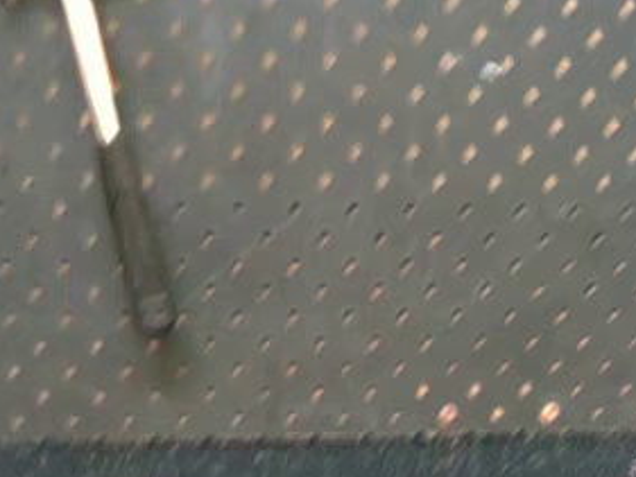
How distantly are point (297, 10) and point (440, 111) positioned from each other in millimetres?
75

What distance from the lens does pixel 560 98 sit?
1.076 feet

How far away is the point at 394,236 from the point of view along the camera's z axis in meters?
0.34

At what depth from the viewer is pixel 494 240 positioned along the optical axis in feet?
1.12

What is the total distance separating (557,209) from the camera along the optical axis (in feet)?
1.12

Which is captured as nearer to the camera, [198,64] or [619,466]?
[198,64]

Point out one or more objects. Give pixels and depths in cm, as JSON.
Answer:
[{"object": "hammer", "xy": [89, 50], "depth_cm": 28.9}]

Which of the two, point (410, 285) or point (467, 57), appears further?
point (410, 285)

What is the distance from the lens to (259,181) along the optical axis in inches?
12.74

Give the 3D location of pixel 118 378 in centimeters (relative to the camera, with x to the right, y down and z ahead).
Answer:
(-9.4, 6.6, 34.4)

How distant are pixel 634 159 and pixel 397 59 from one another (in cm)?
11.9

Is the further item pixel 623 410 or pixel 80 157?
pixel 623 410

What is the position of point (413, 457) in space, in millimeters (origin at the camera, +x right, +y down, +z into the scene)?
(46, 106, 358)

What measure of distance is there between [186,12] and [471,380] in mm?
215

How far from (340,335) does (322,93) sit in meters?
0.11

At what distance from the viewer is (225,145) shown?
318 millimetres

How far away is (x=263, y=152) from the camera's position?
320 mm

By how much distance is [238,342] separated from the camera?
1.130ft
